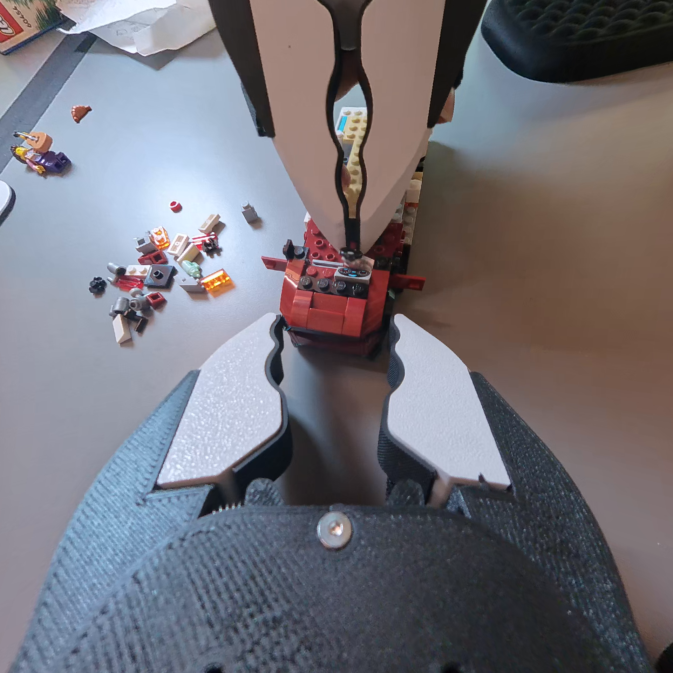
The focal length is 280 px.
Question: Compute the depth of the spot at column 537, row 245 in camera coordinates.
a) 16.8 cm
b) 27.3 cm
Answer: a) 16.8 cm

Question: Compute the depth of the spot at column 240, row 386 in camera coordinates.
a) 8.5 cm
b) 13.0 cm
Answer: a) 8.5 cm

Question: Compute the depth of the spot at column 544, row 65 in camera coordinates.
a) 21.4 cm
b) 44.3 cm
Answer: a) 21.4 cm

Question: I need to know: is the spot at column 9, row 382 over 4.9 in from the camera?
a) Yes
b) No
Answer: a) Yes

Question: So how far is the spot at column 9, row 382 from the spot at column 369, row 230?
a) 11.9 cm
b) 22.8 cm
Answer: b) 22.8 cm

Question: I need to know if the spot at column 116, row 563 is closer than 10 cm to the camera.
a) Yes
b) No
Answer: a) Yes

